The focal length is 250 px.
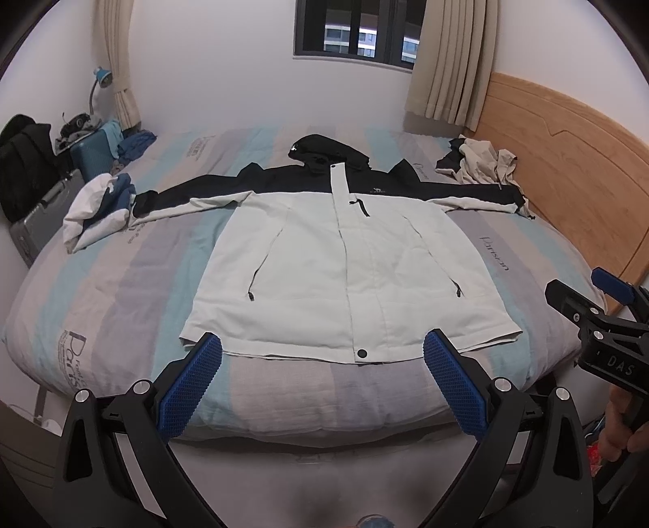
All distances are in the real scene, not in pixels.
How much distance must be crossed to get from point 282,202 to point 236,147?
57.0 cm

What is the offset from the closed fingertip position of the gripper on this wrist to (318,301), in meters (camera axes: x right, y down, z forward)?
(-0.005, 0.022, 0.274)

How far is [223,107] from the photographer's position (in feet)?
3.499

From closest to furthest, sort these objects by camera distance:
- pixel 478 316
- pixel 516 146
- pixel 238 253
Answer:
1. pixel 478 316
2. pixel 238 253
3. pixel 516 146

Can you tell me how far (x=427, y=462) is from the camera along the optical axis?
1.823 feet

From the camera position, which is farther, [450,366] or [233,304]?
[233,304]

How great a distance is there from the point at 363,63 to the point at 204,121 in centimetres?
90.1

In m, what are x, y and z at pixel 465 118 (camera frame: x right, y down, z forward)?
(0.819, -0.841, 1.068)

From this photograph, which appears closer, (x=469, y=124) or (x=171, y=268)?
(x=171, y=268)

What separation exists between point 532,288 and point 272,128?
4.175 feet

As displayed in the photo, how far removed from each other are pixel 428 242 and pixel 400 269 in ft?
0.417

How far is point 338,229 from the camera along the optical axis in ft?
1.864

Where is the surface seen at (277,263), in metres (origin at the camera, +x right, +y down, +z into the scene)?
(-0.082, -0.006, 0.465)

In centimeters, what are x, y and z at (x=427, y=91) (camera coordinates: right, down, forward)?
(54.7, -89.8, 96.9)

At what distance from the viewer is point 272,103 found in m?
1.090

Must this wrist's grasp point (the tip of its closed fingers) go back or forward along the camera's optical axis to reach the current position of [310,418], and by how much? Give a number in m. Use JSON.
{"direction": "forward", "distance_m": 0.168}

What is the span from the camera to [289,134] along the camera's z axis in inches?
42.58

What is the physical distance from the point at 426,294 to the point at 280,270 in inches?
10.75

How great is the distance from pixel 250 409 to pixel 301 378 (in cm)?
8.5

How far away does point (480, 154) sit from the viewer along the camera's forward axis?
891mm

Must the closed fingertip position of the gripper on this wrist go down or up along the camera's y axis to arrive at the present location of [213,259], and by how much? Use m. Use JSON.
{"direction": "up", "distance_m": 0.047}

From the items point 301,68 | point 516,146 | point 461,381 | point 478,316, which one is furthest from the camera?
point 301,68

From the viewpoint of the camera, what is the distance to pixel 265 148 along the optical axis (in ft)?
3.243

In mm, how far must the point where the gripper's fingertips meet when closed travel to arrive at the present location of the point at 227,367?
254

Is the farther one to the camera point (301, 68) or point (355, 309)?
point (301, 68)

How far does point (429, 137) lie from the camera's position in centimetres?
118.6

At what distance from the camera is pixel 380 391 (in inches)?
12.44
